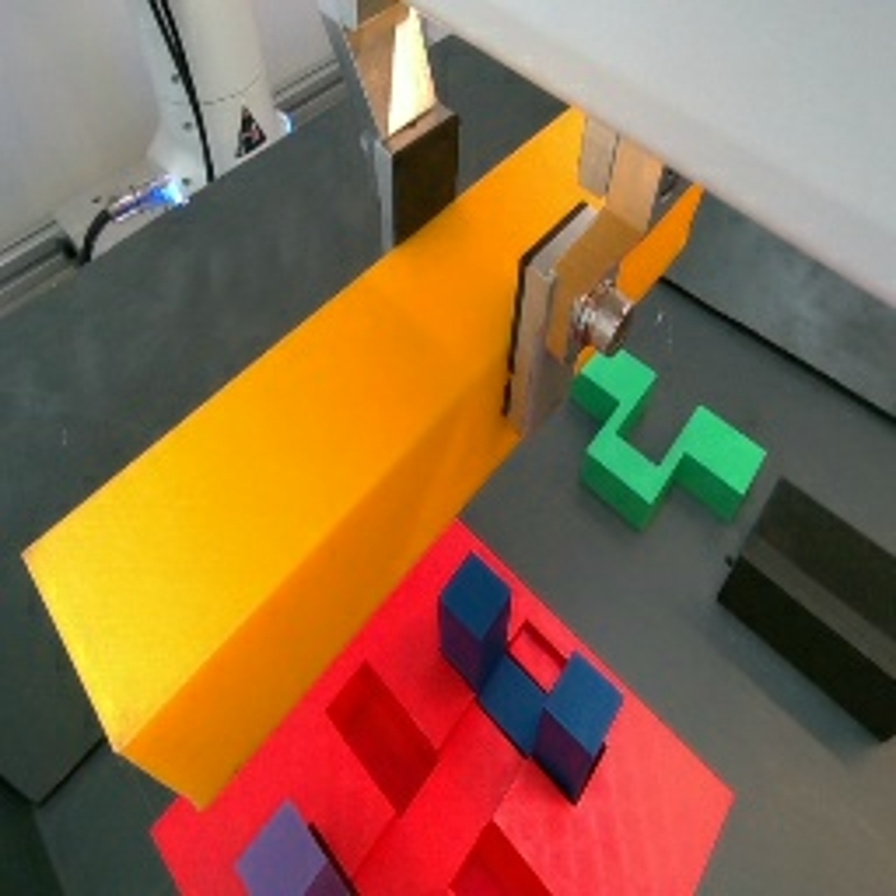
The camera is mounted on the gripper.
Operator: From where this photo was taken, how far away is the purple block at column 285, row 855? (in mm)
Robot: The distance between the lens and the purple block at column 285, row 855 is 243 mm.
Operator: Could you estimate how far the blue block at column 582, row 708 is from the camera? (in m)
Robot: The estimated depth of the blue block at column 582, row 708 from the camera is 0.271 m.
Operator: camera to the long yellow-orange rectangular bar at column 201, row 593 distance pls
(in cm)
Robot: The depth of the long yellow-orange rectangular bar at column 201, row 593 is 10.7 cm.
